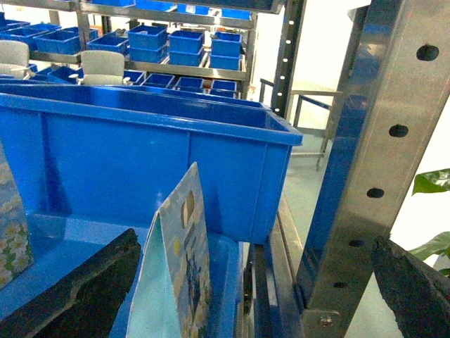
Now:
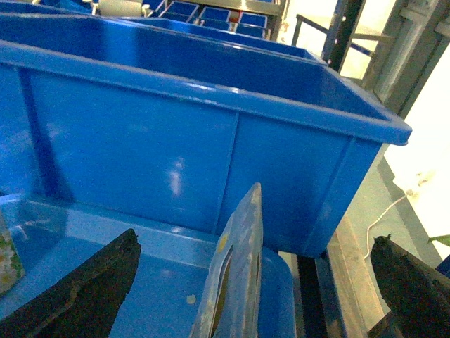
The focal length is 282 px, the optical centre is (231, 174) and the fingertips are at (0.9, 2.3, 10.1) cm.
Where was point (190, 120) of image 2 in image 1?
[157, 141]
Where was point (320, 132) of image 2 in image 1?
[245, 142]
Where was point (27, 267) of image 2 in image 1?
[34, 258]
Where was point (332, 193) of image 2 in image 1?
[262, 185]
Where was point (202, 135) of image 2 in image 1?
[166, 151]
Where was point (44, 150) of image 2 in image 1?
[52, 176]
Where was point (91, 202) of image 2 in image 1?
[85, 212]
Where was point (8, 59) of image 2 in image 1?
[31, 106]
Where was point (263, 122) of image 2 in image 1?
[206, 138]
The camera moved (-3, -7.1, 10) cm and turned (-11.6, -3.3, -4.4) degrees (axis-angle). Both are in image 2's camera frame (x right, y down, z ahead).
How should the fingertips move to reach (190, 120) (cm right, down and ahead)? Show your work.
Same point in image 1: (157, 141)
Lens distortion: small
Corrected for the turn = (157, 141) rotated by (11.6, 3.3, 4.4) degrees = (176, 77)
Disparity in y = 77 − 120 = -43 px
Pixels from centre = 77 − 174 = -97 px
Depth = (focal length × move down − pixels from centre × move ahead) / disparity = (282 × (-7.1) − (-97) × 10) / (-43) = (-2002.2 − (-970)) / (-43) = -1032.2 / (-43) = 24.0 cm
Right of the camera = (x − centre x) × depth / focal length = (190 − 231) × 24.0 / 282 = -3.5 cm
Down from the camera = (y − centre y) × depth / focal length = (120 − 174) × 24.0 / 282 = -4.6 cm
From the fingertips = (right, down, depth) − fingertips = (-3.5, -4.6, 24.0) − (0.9, 2.3, 10.1) = (-4.4, -6.9, 13.9) cm
If I closed now, would that point be between the fingertips? no
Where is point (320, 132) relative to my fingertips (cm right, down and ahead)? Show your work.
Same point in image 1: (245, 142)
Lens distortion: small
Corrected for the turn = (245, 142) rotated by (11.6, 3.3, 4.4) degrees = (267, 84)
Disparity in x = 267 − 320 = -53 px
Pixels from centre = 267 − 231 = 36 px
Depth = (focal length × move right − pixels from centre × move ahead) / disparity = (282 × (-3) − 36 × 10) / (-53) = (-846 − 360) / (-53) = -1206 / (-53) = 22.8 cm
Right of the camera = (x − centre x) × depth / focal length = (320 − 231) × 22.8 / 282 = 7.2 cm
Down from the camera = (y − centre y) × depth / focal length = (132 − 174) × 22.8 / 282 = -3.4 cm
From the fingertips = (right, down, depth) − fingertips = (7.2, -3.4, 22.8) − (0.9, 2.3, 10.1) = (6.3, -5.7, 12.7) cm
If I closed now, would that point be between the fingertips? no
